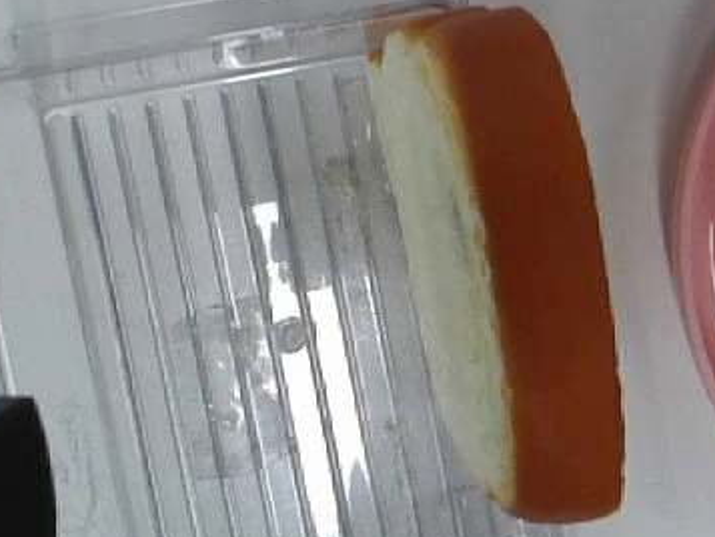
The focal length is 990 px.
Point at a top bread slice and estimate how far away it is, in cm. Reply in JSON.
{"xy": [493, 265], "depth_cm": 15.7}
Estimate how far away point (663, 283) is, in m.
0.299
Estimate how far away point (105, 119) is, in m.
0.290
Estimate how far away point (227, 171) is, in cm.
29.2
